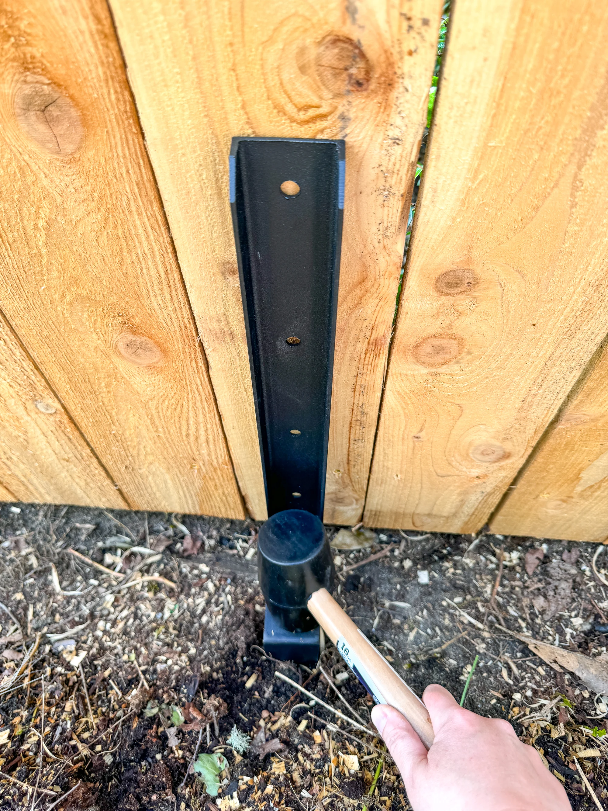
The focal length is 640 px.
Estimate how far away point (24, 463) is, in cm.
59.9
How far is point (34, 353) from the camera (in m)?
0.476
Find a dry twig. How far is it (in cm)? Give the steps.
Pixel: (323, 703)
Endpoints: (275, 672), (373, 734)
Span in pixels = √((373 − 275)² + (734 − 672)²) = 116 px
Real span ≈ 9.7 cm
Distance from the camera = focal length × real span / span in pixels = 640 × 9.7 / 116 = 53.5 cm
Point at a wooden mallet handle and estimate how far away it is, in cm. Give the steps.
Pixel: (370, 663)
Endpoints: (313, 594), (433, 738)
Span in pixels = √((433 − 313)² + (738 − 594)²) = 187 px
Real span ≈ 12.5 cm
Distance from the camera = focal length × real span / span in pixels = 640 × 12.5 / 187 = 42.8 cm
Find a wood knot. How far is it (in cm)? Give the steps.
Pixel: (48, 116)
Endpoints: (22, 81), (75, 152)
Span in pixels = √((75 − 22)² + (152 − 81)²) = 89 px
Real span ≈ 4.7 cm
Distance from the camera = focal length × real span / span in pixels = 640 × 4.7 / 89 = 33.8 cm
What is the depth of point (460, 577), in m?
0.604
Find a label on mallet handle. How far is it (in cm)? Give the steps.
Pixel: (359, 670)
Endpoints: (338, 639), (383, 703)
Span in pixels = √((383 − 338)² + (703 − 639)²) = 78 px
Real span ≈ 5.3 cm
Distance from the camera = focal length × real span / span in pixels = 640 × 5.3 / 78 = 43.5 cm
